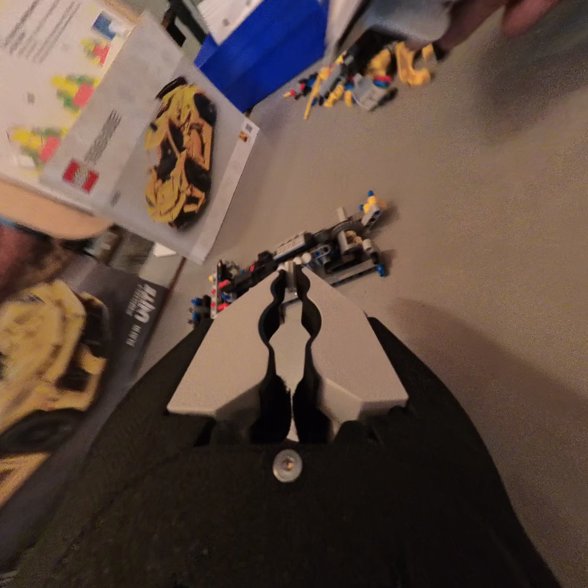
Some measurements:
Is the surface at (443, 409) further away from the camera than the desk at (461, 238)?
Nope
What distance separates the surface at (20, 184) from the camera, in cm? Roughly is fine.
28 cm
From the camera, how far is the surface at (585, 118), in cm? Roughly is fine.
16 cm
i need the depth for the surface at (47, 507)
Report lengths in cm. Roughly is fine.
29 cm
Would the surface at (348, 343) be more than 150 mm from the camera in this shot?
Nope
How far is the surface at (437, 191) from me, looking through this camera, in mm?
197 mm
